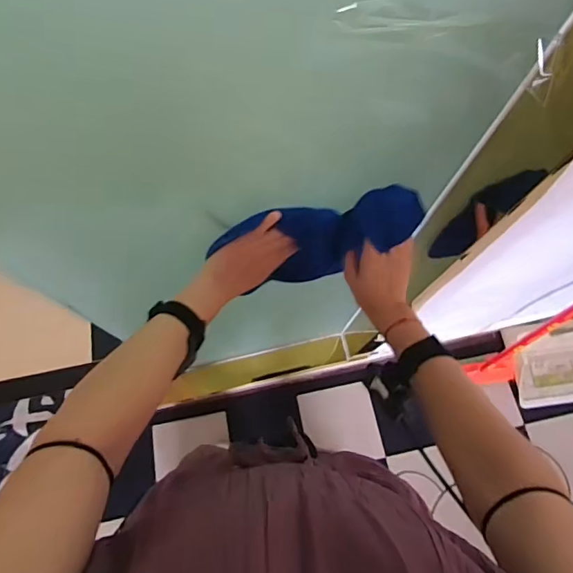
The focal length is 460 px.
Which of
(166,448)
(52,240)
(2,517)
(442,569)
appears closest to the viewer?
(442,569)

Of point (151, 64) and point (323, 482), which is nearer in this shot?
point (323, 482)

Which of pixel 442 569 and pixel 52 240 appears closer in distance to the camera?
pixel 442 569

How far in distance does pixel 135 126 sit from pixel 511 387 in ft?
4.71

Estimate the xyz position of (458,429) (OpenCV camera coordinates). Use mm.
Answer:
(166, 132, 471)

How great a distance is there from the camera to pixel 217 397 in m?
1.44

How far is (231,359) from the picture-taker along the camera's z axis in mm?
1437

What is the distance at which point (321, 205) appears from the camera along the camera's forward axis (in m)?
0.53

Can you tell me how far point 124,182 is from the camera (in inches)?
18.34

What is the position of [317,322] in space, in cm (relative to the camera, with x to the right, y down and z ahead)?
(9.4, 9.4, 143.4)

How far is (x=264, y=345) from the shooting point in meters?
1.45

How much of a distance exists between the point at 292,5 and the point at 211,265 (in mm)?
305

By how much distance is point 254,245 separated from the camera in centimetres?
54.3

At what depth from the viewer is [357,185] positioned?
0.51 metres

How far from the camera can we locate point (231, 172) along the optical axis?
0.51 m

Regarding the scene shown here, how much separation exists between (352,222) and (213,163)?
181mm

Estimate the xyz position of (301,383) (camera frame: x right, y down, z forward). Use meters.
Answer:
(0.043, 0.280, 1.476)

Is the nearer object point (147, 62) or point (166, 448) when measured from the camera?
point (147, 62)

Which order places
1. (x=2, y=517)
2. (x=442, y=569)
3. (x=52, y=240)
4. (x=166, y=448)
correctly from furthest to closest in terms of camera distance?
1. (x=166, y=448)
2. (x=52, y=240)
3. (x=2, y=517)
4. (x=442, y=569)

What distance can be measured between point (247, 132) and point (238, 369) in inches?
40.78

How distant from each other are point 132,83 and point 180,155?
89 mm

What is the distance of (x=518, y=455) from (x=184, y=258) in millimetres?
380

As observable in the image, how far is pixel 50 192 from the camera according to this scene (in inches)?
16.37
